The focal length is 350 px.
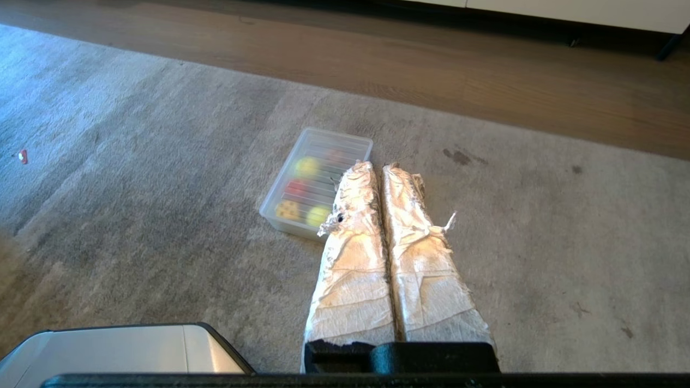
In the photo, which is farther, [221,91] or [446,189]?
[221,91]

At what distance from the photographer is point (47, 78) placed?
122.7 centimetres

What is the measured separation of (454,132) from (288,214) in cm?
51.8

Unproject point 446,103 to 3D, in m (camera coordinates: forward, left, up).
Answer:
(1.029, -0.299, 0.268)

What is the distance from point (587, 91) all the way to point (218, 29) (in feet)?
4.232

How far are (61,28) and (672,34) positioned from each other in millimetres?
2185

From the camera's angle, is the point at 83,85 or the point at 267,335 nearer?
the point at 267,335

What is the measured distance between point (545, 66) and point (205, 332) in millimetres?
1194

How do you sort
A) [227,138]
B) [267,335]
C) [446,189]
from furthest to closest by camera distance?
[227,138]
[446,189]
[267,335]

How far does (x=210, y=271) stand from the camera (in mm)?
772

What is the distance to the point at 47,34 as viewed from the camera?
139.6 cm

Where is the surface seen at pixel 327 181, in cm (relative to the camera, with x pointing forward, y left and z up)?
(81.7, 4.2, 2.8)

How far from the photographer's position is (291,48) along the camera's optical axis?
123.8 cm

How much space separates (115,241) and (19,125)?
631 millimetres

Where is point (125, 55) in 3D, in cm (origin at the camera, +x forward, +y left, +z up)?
(127.6, 80.5, 50.7)

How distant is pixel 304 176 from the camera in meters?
0.830

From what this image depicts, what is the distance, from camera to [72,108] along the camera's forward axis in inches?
44.27

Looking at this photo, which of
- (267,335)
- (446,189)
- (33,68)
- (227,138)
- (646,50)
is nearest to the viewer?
(267,335)

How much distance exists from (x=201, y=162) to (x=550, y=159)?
3.024 ft

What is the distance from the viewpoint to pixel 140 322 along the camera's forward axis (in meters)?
0.719

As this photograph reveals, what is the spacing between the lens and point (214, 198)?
882 mm

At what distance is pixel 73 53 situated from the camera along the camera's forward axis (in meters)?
1.307

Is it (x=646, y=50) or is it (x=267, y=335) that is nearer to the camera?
(x=267, y=335)
